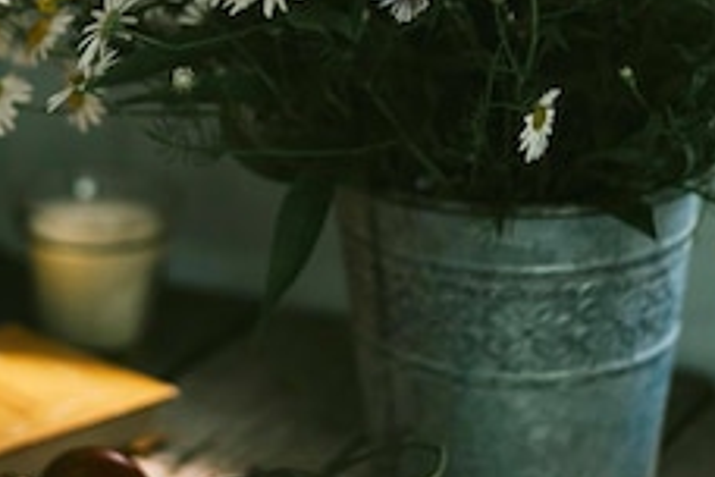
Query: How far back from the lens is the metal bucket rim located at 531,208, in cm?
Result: Its depth is about 160.5 cm.
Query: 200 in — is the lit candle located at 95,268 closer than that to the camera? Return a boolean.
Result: true
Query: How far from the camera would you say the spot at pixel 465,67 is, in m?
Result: The camera is 1.592 m from the spot at pixel 465,67.
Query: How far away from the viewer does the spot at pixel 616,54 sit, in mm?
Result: The depth is 1596 mm.
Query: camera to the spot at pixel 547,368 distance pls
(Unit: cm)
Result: 163.7 cm or so.
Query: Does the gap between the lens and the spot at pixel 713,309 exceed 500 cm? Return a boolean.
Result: false
